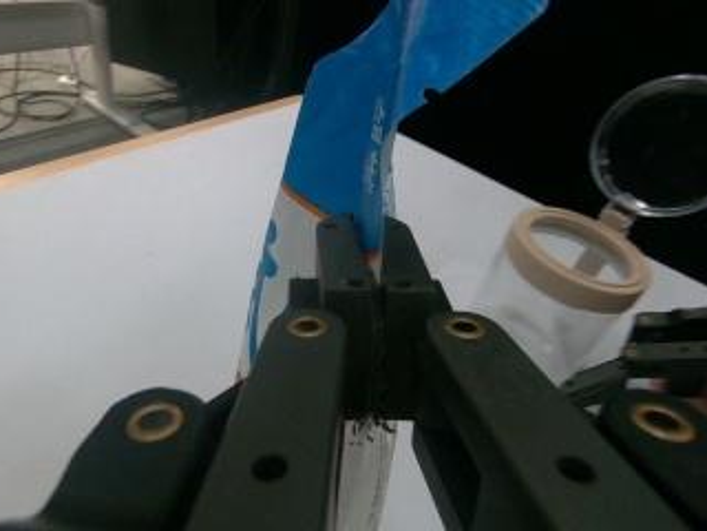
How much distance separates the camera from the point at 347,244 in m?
0.104

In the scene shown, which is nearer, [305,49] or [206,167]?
[206,167]

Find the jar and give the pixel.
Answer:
(566, 277)

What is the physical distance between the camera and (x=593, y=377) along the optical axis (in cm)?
26.1

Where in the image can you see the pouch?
[378,144]

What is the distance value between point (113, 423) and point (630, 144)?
1.104 feet

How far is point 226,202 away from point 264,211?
1.28 inches

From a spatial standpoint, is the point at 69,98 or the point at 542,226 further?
the point at 69,98

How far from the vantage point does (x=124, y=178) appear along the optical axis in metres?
0.395

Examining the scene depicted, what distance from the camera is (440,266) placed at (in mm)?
398

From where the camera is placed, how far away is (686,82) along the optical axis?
0.930 ft

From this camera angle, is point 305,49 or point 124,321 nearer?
point 124,321

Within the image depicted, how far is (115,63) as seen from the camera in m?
1.896

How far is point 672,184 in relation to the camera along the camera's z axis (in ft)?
0.986

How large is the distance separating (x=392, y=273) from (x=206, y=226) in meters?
0.305

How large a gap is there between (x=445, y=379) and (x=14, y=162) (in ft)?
5.860

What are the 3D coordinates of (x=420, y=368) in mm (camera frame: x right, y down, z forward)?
(12, 18, 84)

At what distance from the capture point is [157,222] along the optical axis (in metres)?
0.361

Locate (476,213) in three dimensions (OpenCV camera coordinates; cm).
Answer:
(12.0, -5.1, 48.0)
